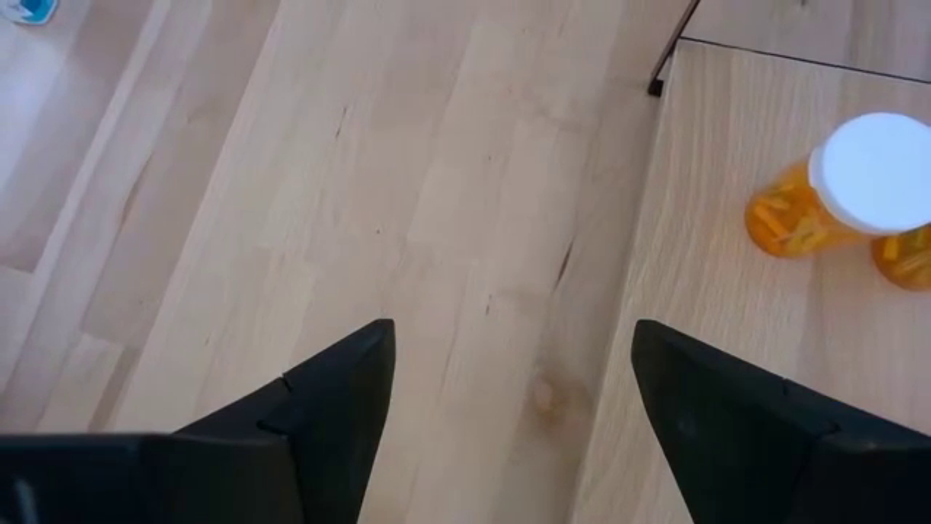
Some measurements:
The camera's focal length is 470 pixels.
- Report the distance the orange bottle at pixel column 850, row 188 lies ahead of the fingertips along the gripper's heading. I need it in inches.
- 2.9 in
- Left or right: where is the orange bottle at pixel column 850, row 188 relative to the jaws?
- Right
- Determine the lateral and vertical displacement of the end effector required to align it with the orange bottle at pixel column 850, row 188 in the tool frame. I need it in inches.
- Right: 5.1 in, up: 0.9 in
